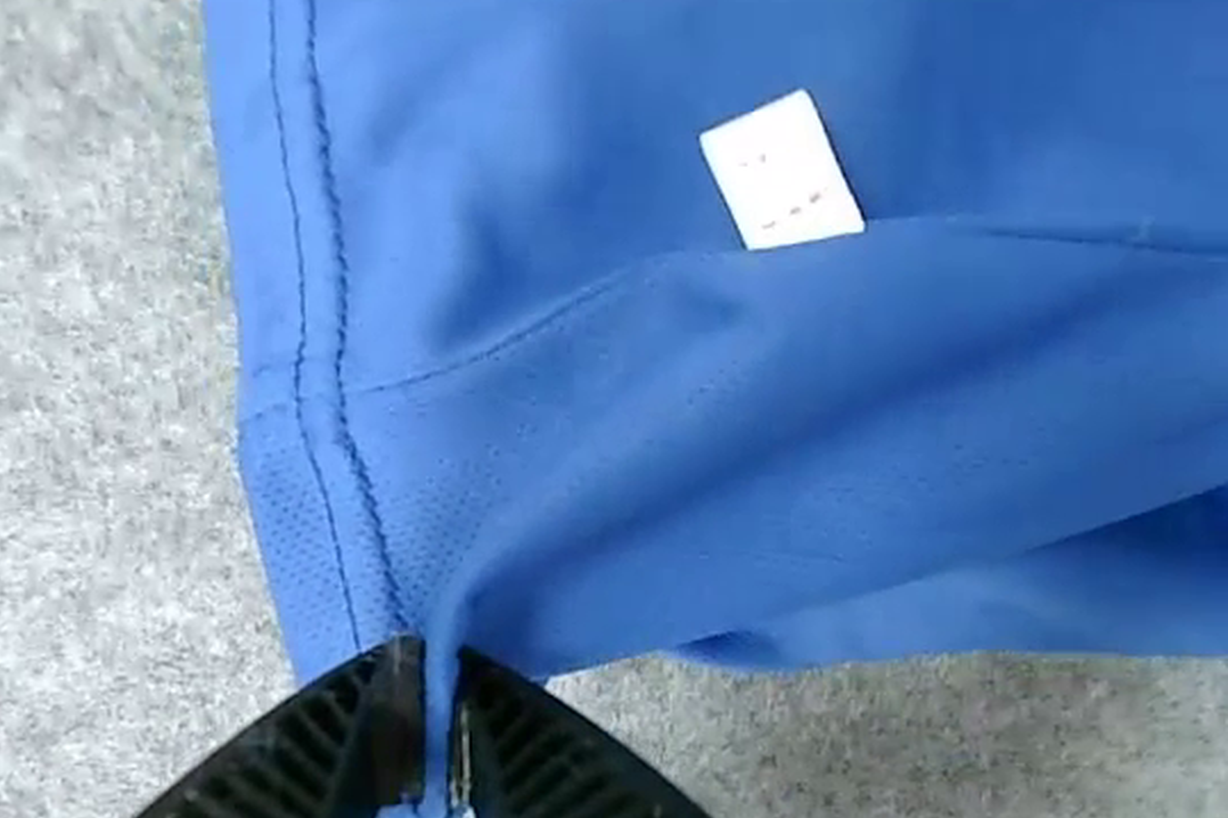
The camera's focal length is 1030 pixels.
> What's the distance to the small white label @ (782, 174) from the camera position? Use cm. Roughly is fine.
Approximately 16 centimeters
